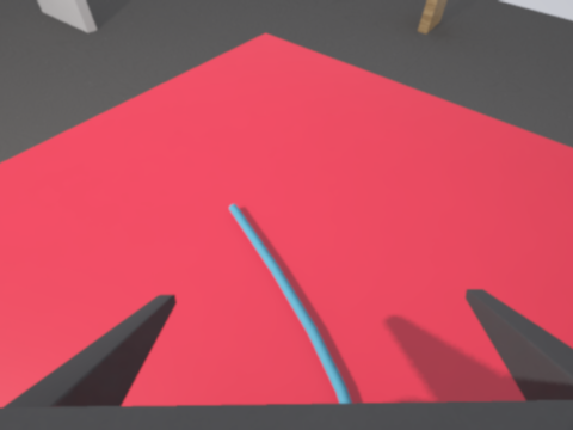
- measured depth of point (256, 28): 100.9 inches
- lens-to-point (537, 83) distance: 87.2 inches
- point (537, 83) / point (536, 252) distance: 107.5 inches
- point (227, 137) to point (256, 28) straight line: 104.0 inches
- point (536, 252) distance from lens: 9.0 inches
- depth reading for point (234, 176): 10.7 inches
